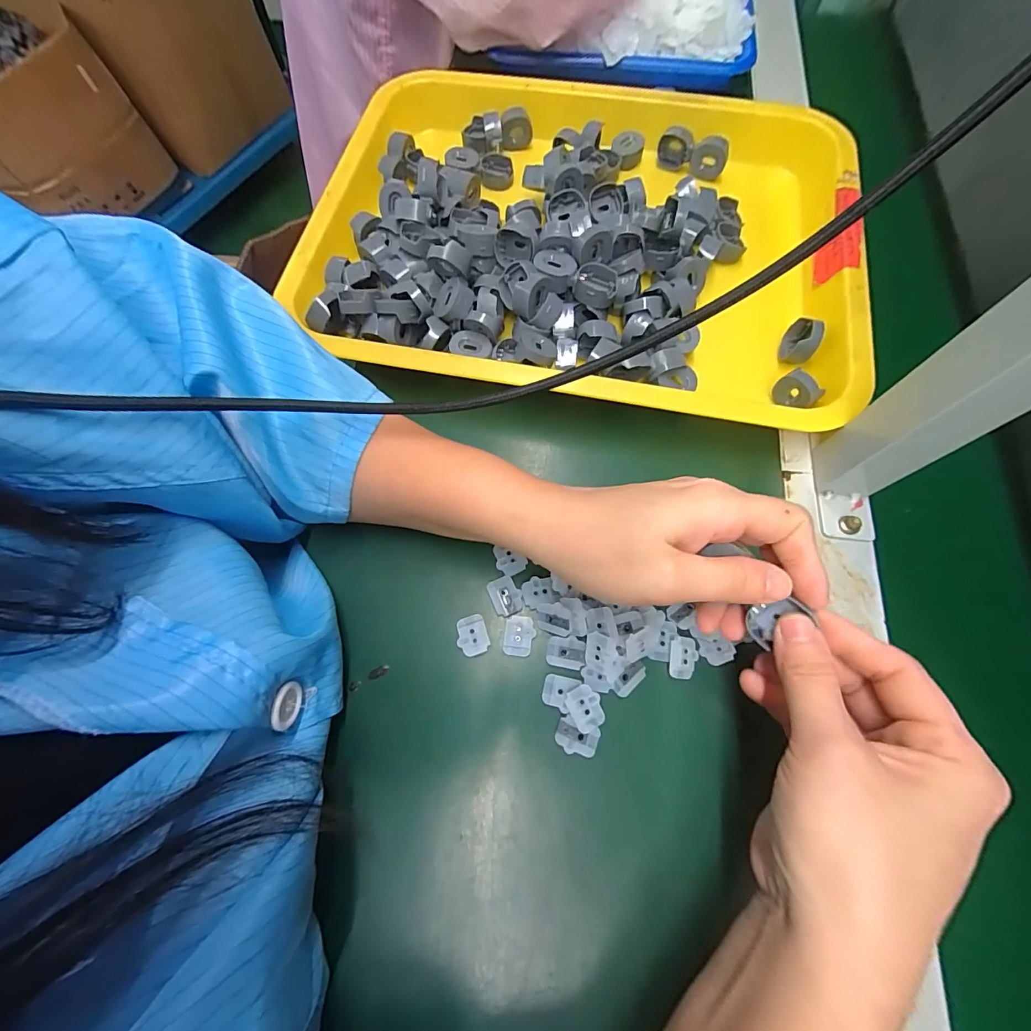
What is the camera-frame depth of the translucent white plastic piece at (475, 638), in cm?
24.5
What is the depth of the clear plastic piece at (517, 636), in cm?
24.5
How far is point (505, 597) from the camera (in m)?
0.25
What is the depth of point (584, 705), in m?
0.23
